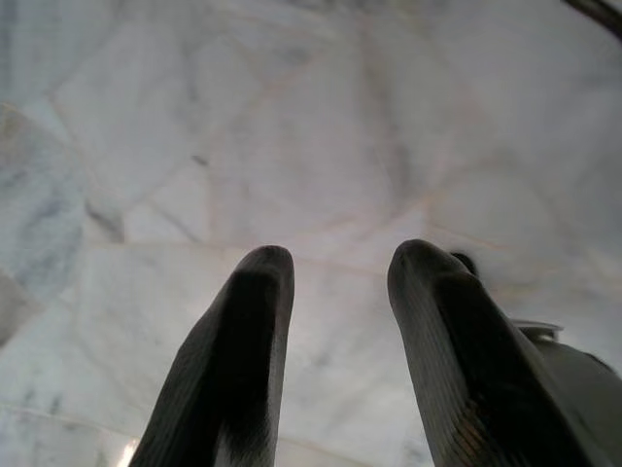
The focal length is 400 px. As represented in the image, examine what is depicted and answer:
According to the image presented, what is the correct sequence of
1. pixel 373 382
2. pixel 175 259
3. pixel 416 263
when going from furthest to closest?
1. pixel 175 259
2. pixel 373 382
3. pixel 416 263

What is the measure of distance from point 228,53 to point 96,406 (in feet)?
2.621

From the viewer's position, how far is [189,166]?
80.1 centimetres

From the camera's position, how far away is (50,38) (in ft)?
2.830

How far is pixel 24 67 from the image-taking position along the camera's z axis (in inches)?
34.62

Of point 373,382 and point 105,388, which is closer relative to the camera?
point 373,382

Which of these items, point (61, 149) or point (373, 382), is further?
point (61, 149)

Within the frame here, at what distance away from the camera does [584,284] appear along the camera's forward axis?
0.600 metres

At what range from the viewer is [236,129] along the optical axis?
0.789m

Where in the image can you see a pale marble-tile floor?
(291, 146)

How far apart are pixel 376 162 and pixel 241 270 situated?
61.8 centimetres

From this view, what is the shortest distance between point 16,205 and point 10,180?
0.060m

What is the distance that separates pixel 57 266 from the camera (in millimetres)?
865

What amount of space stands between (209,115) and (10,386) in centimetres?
77.3

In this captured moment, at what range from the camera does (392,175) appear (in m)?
0.669

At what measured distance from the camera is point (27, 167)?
88.2cm

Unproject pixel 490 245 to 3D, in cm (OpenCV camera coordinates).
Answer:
(27.7, 1.6, 62.8)

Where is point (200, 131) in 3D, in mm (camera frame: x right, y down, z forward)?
(-236, -211, 802)
